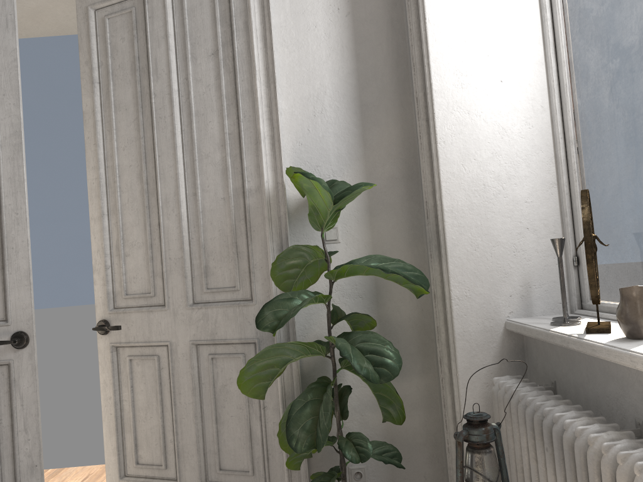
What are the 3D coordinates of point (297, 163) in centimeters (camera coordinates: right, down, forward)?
(-11, -37, 253)

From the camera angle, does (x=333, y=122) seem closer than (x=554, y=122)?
No

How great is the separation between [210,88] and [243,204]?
596 mm

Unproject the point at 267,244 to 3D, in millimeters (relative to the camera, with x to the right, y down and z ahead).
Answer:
(-245, -6, 2511)

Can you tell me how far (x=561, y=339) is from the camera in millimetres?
1667

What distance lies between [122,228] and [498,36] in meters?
1.99

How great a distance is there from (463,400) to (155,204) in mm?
1720

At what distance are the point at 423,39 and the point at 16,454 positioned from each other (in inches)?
98.2

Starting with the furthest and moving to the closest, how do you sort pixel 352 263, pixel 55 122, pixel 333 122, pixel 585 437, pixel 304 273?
pixel 55 122, pixel 333 122, pixel 304 273, pixel 352 263, pixel 585 437

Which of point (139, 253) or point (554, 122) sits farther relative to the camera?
point (139, 253)

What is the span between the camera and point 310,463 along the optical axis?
97.4 inches

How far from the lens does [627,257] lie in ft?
5.98

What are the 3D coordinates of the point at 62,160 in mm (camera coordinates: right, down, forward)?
(-18592, -6091, 39968)

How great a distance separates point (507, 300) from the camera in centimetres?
215

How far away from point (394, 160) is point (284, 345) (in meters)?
0.98

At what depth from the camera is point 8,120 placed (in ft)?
8.35

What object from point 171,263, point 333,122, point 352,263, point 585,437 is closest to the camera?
point 585,437

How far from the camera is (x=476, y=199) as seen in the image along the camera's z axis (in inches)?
85.4

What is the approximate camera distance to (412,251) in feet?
8.28

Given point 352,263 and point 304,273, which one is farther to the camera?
point 304,273

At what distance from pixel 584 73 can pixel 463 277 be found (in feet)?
2.81

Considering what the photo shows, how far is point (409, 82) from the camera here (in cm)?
256

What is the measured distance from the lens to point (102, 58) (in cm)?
293
